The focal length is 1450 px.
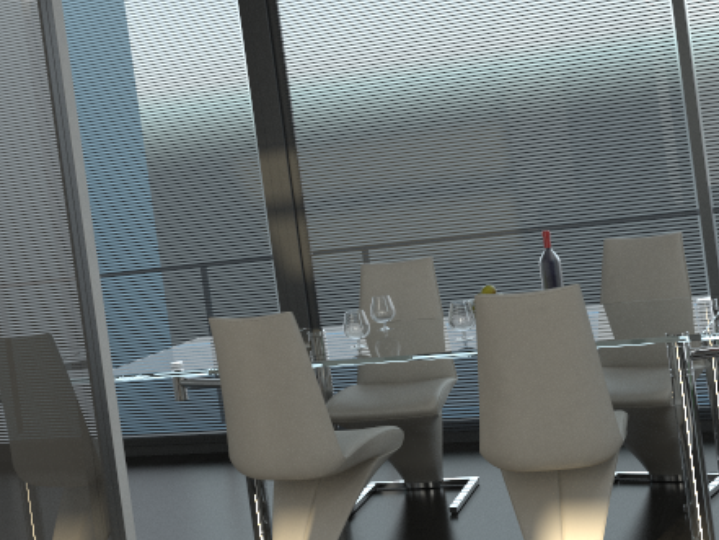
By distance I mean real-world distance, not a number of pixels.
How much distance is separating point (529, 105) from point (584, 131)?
282mm

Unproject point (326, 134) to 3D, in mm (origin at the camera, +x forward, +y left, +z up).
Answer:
(7123, 162, 668)

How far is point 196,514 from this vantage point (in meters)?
6.21

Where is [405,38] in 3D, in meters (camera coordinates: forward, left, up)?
(6.92, -0.22, 1.11)

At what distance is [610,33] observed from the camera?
21.6 ft

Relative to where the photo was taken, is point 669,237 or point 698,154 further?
point 698,154

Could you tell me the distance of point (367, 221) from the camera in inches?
280

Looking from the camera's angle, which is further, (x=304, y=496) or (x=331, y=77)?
(x=331, y=77)

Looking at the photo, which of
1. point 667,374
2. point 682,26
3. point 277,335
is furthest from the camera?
point 682,26

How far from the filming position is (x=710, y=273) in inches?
258

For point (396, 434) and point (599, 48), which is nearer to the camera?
point (396, 434)

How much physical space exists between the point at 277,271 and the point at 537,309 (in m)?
3.02

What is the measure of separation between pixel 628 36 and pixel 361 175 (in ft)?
4.68

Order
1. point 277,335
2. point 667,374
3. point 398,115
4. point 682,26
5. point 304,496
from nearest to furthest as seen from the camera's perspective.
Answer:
point 277,335 → point 304,496 → point 667,374 → point 682,26 → point 398,115

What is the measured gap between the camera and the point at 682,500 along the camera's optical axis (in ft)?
18.2

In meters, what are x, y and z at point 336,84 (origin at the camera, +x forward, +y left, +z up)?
(7.07, 0.11, 0.91)

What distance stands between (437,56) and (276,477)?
8.97 feet

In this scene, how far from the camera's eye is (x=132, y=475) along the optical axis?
283 inches

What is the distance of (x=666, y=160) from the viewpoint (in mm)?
6589

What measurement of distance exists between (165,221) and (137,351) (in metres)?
0.72

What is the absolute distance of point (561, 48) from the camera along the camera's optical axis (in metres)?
6.68

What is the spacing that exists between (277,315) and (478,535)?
1.28 meters

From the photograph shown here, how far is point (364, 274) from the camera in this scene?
622 cm
